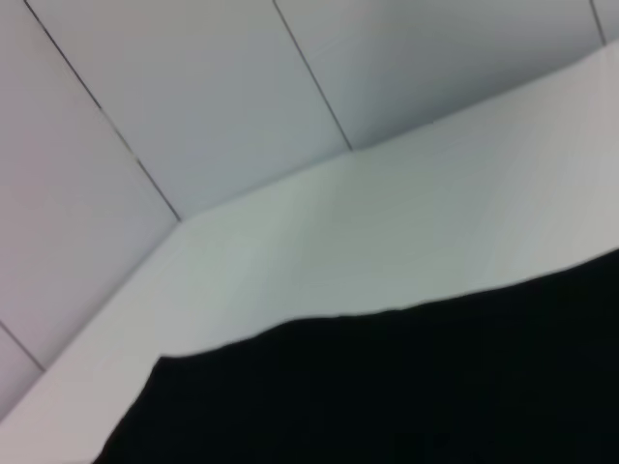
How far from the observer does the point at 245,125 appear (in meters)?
1.00

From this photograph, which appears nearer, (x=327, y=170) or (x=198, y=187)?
(x=327, y=170)

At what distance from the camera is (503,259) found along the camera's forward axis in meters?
0.49

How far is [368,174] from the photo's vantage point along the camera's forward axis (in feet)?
2.75

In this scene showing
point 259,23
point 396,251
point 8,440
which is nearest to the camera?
point 396,251

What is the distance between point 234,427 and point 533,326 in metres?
0.26

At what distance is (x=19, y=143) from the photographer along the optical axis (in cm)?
93.5

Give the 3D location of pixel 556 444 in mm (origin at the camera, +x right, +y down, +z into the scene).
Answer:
(131, 115, 322)

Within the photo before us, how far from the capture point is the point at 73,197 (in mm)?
990

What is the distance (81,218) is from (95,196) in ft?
0.17

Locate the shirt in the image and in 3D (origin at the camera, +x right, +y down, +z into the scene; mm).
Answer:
(406, 387), at (66, 111, 424)

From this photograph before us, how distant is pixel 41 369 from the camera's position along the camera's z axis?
89.1 cm

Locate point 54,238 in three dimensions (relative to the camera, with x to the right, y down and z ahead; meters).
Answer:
(-0.419, 0.008, 0.950)

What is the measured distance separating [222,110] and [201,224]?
0.22m

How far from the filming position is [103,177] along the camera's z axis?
1.04m

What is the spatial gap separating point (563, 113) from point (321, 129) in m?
0.40

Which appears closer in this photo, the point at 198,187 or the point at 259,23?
the point at 259,23

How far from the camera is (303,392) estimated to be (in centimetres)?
48.4
